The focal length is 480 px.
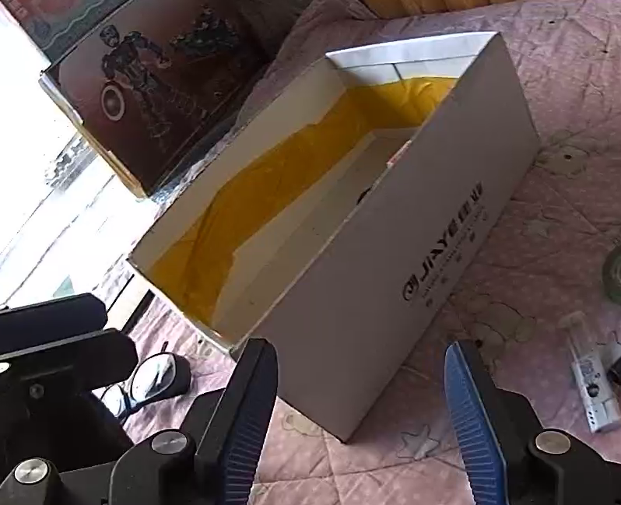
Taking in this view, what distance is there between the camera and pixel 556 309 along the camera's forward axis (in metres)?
0.281

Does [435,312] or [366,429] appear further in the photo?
[435,312]

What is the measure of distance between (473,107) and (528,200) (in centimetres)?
9.6

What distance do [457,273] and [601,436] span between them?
163 millimetres

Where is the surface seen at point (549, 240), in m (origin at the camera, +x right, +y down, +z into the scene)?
(0.173, -0.008, 0.319)

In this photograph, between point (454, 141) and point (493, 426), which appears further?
point (454, 141)

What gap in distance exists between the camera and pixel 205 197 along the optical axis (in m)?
0.448

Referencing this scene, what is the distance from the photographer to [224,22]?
3.169ft

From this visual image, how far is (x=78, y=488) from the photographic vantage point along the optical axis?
0.072 metres

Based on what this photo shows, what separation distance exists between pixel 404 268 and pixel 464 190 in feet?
0.249

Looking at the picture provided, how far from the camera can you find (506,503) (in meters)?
0.067

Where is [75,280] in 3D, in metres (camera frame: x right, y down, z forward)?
(-0.457, 0.058, 0.853)

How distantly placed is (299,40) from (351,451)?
0.790 m

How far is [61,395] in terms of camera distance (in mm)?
131

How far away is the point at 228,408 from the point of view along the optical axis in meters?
0.093

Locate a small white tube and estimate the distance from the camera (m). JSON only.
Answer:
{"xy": [593, 387], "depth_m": 0.225}

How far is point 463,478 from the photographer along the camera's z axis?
244 mm

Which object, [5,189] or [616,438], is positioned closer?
[616,438]
